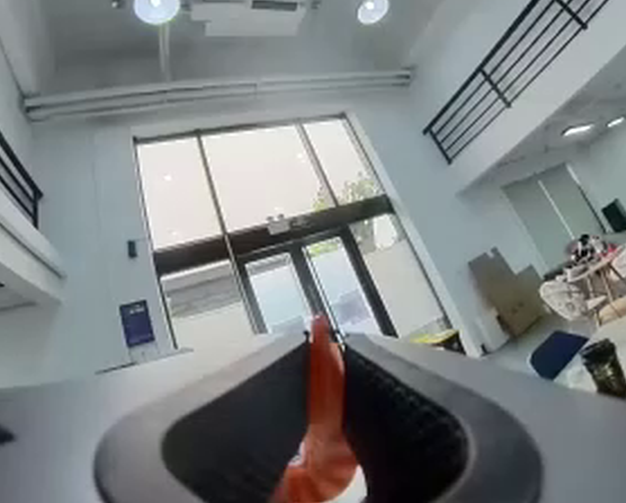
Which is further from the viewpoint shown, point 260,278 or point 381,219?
point 381,219

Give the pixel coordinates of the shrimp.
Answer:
[320,436]

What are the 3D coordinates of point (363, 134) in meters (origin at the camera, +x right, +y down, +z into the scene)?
(0.832, -1.909, 5.300)

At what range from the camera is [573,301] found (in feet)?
7.261

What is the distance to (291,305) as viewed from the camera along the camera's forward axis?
440.7 centimetres

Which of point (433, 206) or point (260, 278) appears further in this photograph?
point (433, 206)

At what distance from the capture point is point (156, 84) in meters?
3.997

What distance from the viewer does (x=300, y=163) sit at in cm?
509.8

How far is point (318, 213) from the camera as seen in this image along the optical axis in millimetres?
4911

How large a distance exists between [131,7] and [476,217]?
628.6 cm

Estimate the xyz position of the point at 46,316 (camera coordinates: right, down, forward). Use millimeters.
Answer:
(-2846, 821, 3242)

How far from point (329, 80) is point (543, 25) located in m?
3.318

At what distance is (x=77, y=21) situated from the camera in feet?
11.681

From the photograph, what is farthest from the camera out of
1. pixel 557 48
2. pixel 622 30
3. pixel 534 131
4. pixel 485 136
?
pixel 485 136

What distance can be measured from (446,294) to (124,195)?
176.94 inches

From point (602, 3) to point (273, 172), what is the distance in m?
4.875

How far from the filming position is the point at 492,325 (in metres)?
4.651

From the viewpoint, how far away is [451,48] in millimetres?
4614
